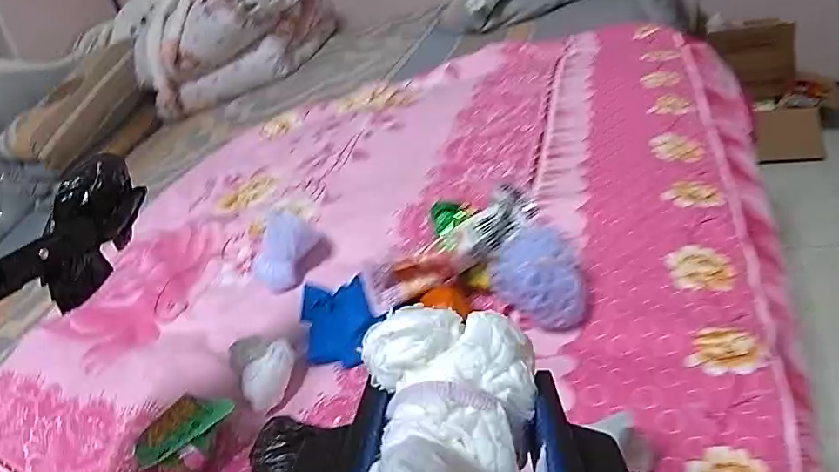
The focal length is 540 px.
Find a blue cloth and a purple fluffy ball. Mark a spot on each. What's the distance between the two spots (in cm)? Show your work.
Blue cloth: at (339, 316), depth ≈ 39.8 cm
Purple fluffy ball: at (533, 269), depth ≈ 33.2 cm
Difference across the image ≈ 14.3 cm
Depth difference = 39.8 − 33.2 = 6.6 cm
Total distance = √(difference across the image² + depth difference²) = √(14.3² + 6.6²) = 15.7 cm
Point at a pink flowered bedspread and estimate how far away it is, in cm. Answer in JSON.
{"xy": [625, 127], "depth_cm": 54.9}
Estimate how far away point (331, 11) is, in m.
1.845
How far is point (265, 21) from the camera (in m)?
1.494
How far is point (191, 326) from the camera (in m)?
0.512
